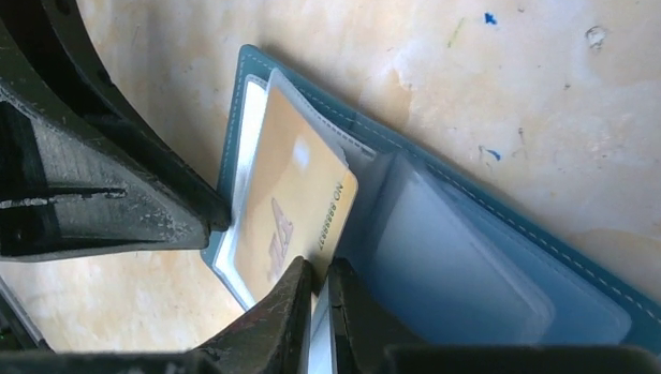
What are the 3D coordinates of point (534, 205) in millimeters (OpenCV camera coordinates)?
(51, 5, 116)

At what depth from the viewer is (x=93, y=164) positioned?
17.2 cm

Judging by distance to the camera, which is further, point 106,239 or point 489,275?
point 106,239

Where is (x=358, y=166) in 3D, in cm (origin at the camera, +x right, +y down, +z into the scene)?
(0.8, -0.6, 13.7)

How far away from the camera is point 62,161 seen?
17.4cm

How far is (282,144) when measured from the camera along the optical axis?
0.519 ft

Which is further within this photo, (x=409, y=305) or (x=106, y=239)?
(x=106, y=239)

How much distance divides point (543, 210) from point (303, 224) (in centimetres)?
7.3

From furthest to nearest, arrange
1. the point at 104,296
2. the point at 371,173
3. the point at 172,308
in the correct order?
the point at 104,296 → the point at 172,308 → the point at 371,173

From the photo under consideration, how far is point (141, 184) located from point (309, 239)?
0.226ft

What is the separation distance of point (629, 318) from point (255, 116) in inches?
5.25

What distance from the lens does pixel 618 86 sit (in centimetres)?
10.1

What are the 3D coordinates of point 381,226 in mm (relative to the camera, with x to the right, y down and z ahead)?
(16, 12, 143)

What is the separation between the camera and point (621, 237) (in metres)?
0.10

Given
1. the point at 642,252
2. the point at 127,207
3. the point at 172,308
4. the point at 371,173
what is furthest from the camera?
the point at 172,308

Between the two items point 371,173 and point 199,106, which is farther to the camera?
point 199,106

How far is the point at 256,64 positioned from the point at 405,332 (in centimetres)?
12.2

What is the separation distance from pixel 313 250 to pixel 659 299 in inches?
3.60

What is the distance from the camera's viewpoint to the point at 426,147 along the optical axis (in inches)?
5.31

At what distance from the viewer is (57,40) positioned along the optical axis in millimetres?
192

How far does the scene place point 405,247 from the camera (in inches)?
5.42

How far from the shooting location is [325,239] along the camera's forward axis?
142 mm

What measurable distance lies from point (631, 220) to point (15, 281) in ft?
1.86
